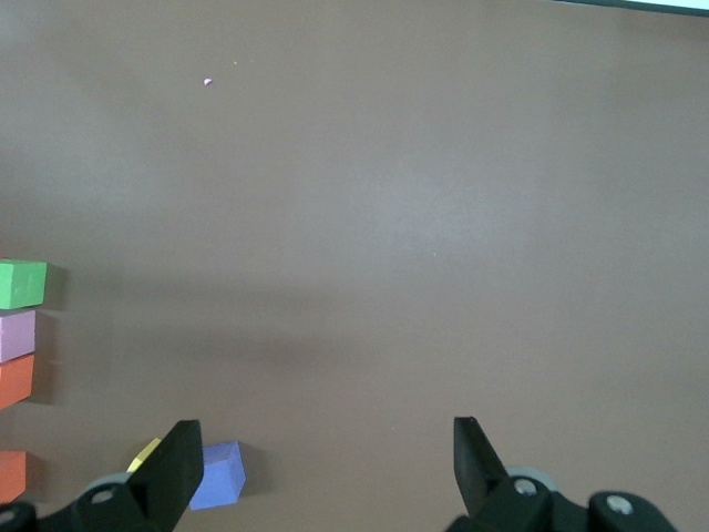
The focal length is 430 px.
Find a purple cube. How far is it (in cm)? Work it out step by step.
Location: (17, 336)
Opposite edges: (17, 310), (17, 356)
Apparent size = 356 - 310 = 46 px
True size ~ 6.2 cm
Distance = focal length * true size / apparent size = 430 * 6.2 / 46 = 58.0 cm
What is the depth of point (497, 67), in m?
0.587
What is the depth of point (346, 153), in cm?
59.3
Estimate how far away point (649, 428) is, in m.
0.619
